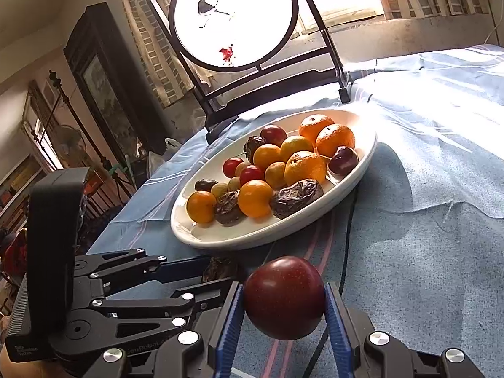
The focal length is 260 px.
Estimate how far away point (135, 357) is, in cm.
11.0
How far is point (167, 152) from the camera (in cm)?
135.0
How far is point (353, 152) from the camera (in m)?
0.24
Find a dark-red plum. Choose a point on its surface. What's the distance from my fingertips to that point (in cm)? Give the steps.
Where the fingertips would meet: pixel (287, 295), depth: about 12.9 cm
Dark-red plum: pixel (283, 303), depth: about 10.8 cm
Ahead = object depth - fingertip depth = 10.8 - 12.9 = -2.1 cm
Right of the fingertips: about -0.2 cm
Down from the fingertips: about -0.2 cm
Total distance = sqrt(ahead^2 + right^2 + down^2) = sqrt((-2.1)^2 + (-0.2)^2 + (-0.2)^2) = 2.1 cm
